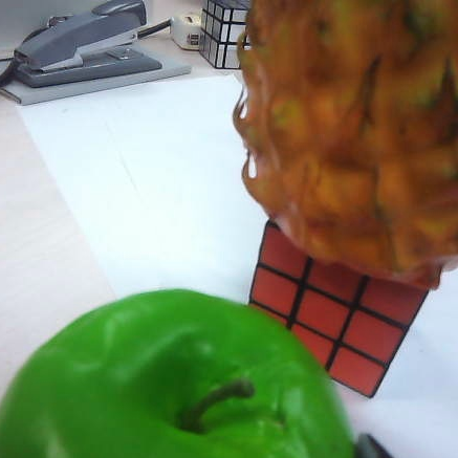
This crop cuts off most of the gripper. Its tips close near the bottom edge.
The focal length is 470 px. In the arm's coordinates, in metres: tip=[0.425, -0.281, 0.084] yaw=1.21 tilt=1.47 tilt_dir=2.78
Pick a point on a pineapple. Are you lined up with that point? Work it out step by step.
Pineapple: pixel (388, 120)
Going straight down, the gripper lands at: (169, 443)
Gap right in the image ≈ 0.046 m
Gap up in the image ≈ 0.049 m
Image right, in the arm's axes = (cos(yaw), sin(yaw)) = (cos(1.21), sin(1.21)) = (0.353, 0.936)
Image up, in the arm's axes = (-sin(yaw), cos(yaw)) = (-0.936, 0.353)
Move = gap right × image right + gap up × image up = 0.046 × (0.353, 0.936) + 0.049 × (-0.936, 0.353) = (-0.030, 0.060) m
Target = tip + move = (0.425, -0.281) + (-0.030, 0.060) = (0.395, -0.221) m
Distance to move = √((-0.030)² + 0.060²) = 0.067 m
Lined up (within 0.02 m)? 0.067 ≥ 0.02, so no
